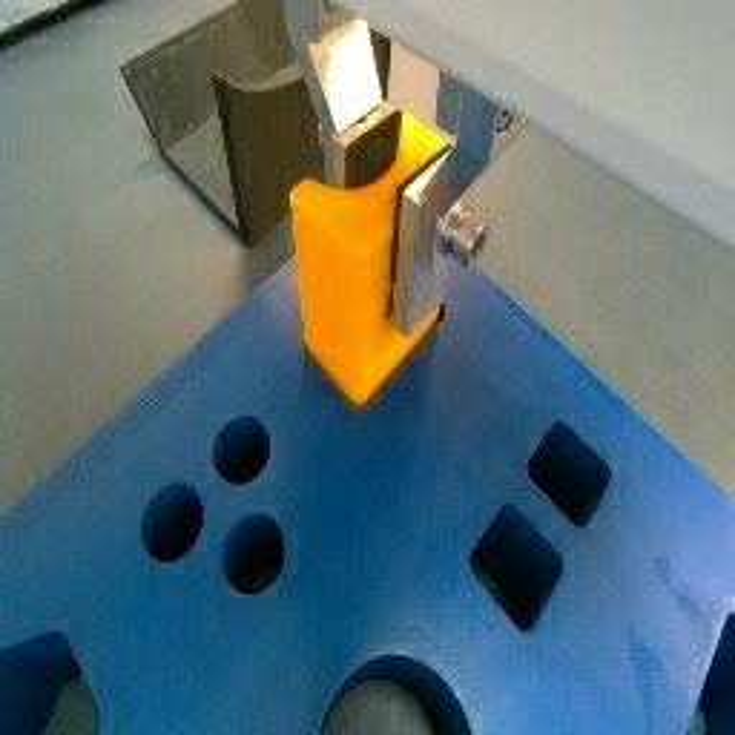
> Find the difference in distance from the camera, the surface at (x=673, y=400) versus the surface at (x=188, y=701).
11 cm
> Estimate the camera's range to the surface at (x=282, y=308).
17 cm
> Not the pixel distance, the real one: how far is the surface at (x=449, y=569) from the surface at (x=386, y=406)?
5 cm
> Give the depth of the surface at (x=449, y=569) relative to the camera.
14 cm
> Estimate depth: the surface at (x=162, y=268).
24 cm
> How far from the surface at (x=162, y=268) is the surface at (x=673, y=400)?
27 cm
> What depth does the camera see the surface at (x=386, y=406) at?
16 cm
